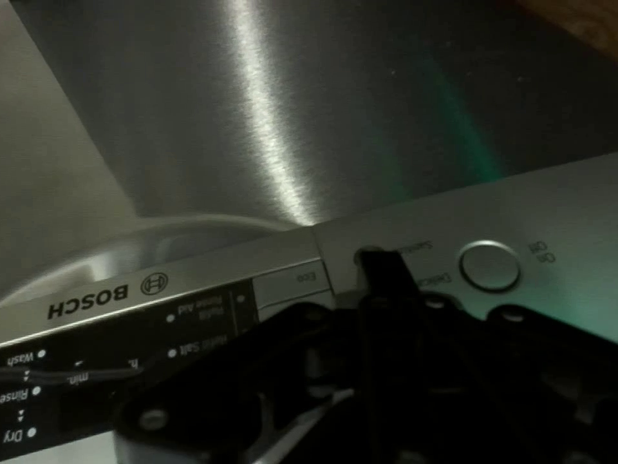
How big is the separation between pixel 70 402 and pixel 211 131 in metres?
0.193

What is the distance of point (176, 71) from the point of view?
0.394m

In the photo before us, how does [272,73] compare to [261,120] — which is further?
[272,73]

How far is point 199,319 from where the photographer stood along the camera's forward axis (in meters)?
0.177

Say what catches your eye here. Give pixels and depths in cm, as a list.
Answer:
- Eco button [295,280]: 18.1 cm

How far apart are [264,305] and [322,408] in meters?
0.061

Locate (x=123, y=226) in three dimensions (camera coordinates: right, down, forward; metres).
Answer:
(-0.100, -0.003, 0.252)

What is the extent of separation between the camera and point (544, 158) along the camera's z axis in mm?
236

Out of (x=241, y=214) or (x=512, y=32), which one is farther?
(x=512, y=32)

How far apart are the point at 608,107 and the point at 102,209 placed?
28.3 cm

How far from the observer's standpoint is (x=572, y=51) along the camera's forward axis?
304 millimetres

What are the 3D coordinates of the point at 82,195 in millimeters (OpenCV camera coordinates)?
(-138, -22, 281)

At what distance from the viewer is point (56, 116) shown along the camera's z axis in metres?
0.371

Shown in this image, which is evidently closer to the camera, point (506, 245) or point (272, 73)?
point (506, 245)

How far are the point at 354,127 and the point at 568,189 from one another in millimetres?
126

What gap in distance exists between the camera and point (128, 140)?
1.055ft

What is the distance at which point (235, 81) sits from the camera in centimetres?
35.7

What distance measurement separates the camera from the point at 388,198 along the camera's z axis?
234mm
